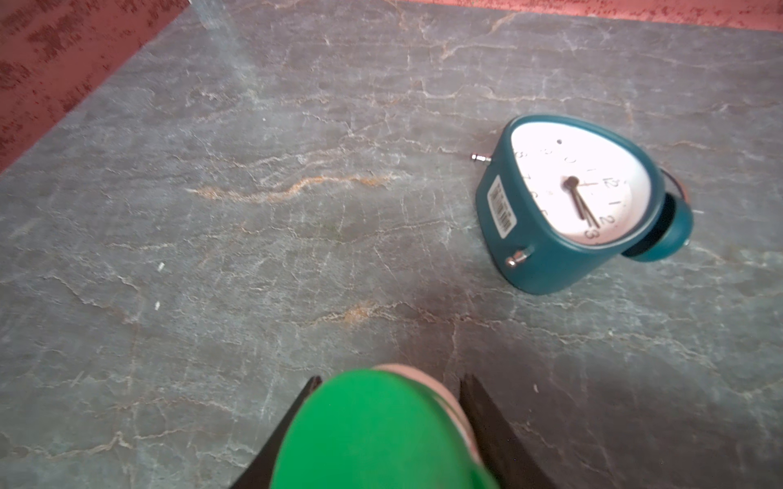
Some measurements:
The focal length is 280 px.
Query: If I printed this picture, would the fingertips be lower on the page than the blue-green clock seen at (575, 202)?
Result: Yes.
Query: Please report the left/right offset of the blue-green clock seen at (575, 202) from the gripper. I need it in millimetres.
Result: Measured sideways from the fingers, the position of the blue-green clock seen at (575, 202) is 100 millimetres to the right.
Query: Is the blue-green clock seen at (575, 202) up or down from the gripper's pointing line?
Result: In the gripper frame, the vertical direction toward the blue-green clock seen at (575, 202) is up.
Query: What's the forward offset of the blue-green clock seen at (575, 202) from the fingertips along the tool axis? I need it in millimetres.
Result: Along where the gripper points, the separation between its tips and the blue-green clock seen at (575, 202) is 74 millimetres.
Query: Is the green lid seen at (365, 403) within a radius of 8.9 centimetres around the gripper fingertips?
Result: yes
